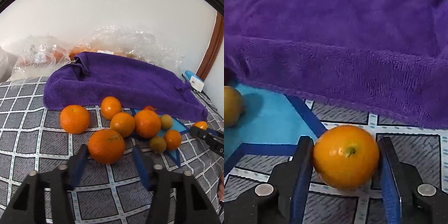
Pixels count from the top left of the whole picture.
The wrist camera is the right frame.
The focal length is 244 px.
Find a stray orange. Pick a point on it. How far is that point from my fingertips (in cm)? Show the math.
Where the fingertips would meet: pixel (347, 148), depth ~ 12.9 cm
Stray orange: pixel (346, 156), depth ~ 10.0 cm
Ahead = object depth - fingertip depth = 10.0 - 12.9 = -2.9 cm
Right of the fingertips ~ -0.1 cm
Down from the fingertips ~ -0.5 cm
Distance = sqrt(ahead**2 + right**2 + down**2) = sqrt((-2.9)**2 + (-0.1)**2 + (-0.5)**2) = 2.9 cm
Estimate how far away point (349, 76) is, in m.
0.138
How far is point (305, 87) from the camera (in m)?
0.154
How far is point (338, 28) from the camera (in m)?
0.202
